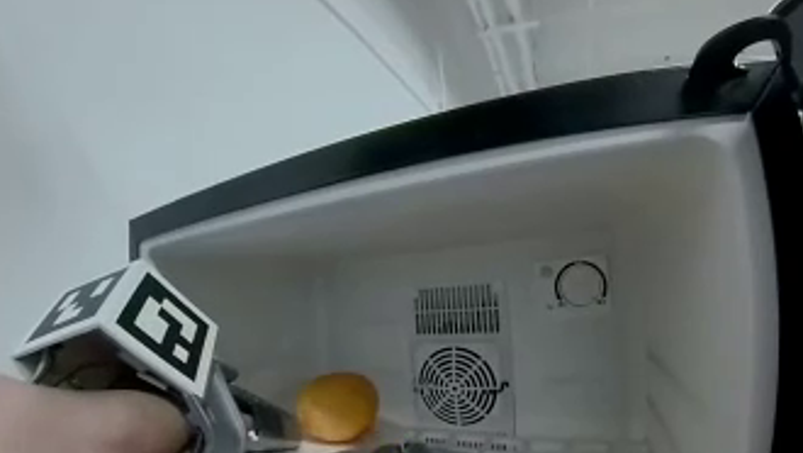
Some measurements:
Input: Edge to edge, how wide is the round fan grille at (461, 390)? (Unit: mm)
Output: 81 millimeters.
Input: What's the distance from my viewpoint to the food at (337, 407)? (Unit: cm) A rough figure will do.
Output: 29 centimeters.
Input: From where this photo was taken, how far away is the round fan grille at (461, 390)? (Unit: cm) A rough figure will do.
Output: 33 centimeters.
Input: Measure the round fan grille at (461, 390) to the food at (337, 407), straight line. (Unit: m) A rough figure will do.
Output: 0.12 meters.
